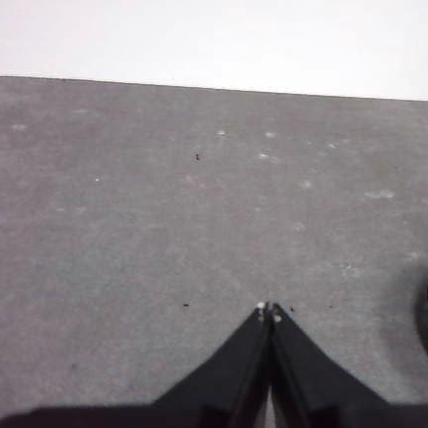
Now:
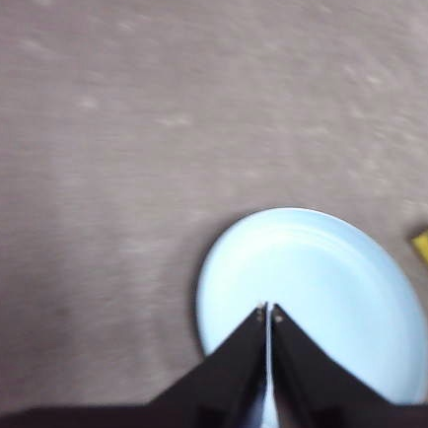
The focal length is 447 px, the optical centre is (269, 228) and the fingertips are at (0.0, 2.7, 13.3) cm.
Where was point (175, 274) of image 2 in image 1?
[398, 297]
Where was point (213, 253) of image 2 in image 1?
out of view
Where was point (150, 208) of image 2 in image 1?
[366, 248]
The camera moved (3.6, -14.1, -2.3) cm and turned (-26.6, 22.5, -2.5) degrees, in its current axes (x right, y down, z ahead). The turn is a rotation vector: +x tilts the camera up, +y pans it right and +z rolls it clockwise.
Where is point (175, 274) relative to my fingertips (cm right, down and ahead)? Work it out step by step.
Same point in image 1: (398, 297)
Lens distortion: small
Without the rotation = (398, 297) rotated by (26.6, -22.5, 2.5) degrees = (219, 84)
Shift in y = 84 - 274 = -190 px
Pixels from centre = 84 - 228 = -144 px
Depth = (focal length * move down - pixels from centre * move ahead) / shift = (447 * (-14.1) - (-144) * (-2.3)) / (-190) = (-6302.7 - 331.2) / (-190) = -6633.9 / (-190) = 34.9 cm
Right of the camera = (x - centre x) * depth / focal length = (175 - 269) * 34.9 / 447 = -7.3 cm
Down from the camera = (y - centre y) * depth / focal length = (274 - 228) * 34.9 / 447 = 3.6 cm
From the fingertips = (right, down, depth) - fingertips = (-7.3, 3.6, 34.9) - (0.0, 2.7, 13.3) = (-7.3, 0.9, 21.6) cm
Between the fingers? no
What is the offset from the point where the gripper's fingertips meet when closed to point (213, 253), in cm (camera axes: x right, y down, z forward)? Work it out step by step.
Same point in image 1: out of view, so can't triangulate
Estimated depth ≈ 34.8 cm
Right of the camera = (x - centre x) * depth / focal length = (213 - 269) * 34.8 / 447 = -4.4 cm
Down from the camera = (y - centre y) * depth / focal length = (253 - 228) * 34.8 / 447 = 1.9 cm
From the fingertips = (right, down, depth) - fingertips = (-4.4, 1.9, 34.8) - (0.0, 2.7, 13.3) = (-4.4, -0.8, 21.5) cm
Between the fingers? no
